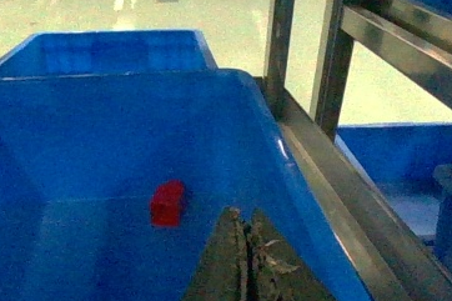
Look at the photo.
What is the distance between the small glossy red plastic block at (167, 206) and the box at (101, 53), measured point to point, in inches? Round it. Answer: Approximately 20 inches
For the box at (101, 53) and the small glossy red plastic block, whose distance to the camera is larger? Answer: The box
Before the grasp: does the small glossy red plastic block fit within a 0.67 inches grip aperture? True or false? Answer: False
